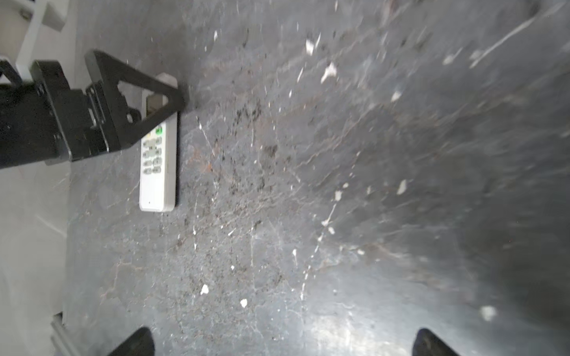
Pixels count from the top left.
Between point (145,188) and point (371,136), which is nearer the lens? point (371,136)
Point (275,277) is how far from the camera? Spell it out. nineteen centimetres
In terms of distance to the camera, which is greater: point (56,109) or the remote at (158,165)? the remote at (158,165)
